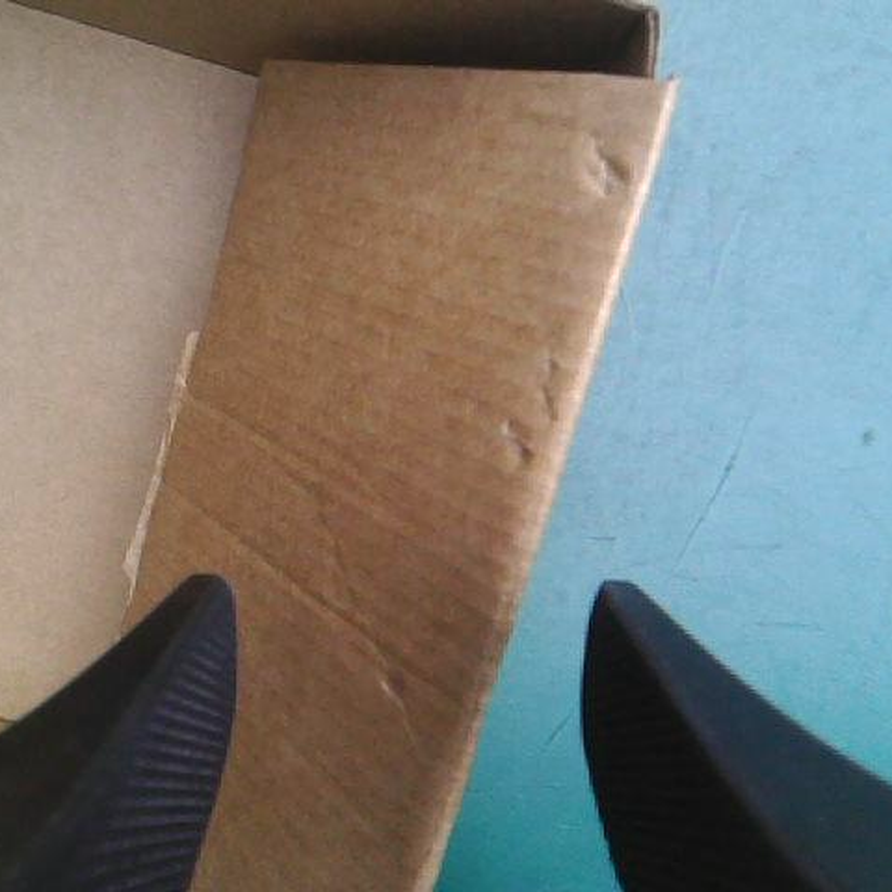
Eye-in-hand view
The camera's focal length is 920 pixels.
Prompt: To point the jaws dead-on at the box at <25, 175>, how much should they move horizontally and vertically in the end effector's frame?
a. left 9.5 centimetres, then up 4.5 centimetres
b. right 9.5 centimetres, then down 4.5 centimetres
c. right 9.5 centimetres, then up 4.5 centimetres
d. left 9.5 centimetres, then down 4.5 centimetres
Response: a

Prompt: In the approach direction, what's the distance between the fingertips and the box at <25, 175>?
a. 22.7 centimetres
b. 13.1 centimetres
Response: b

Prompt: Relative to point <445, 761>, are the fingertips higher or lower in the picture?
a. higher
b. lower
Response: a

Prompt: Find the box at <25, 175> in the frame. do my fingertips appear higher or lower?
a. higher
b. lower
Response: b

